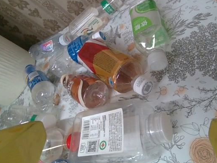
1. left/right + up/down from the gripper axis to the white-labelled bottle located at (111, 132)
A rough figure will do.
left by 2 cm; down by 12 cm
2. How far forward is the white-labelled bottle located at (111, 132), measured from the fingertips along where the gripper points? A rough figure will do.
roughly 11 cm
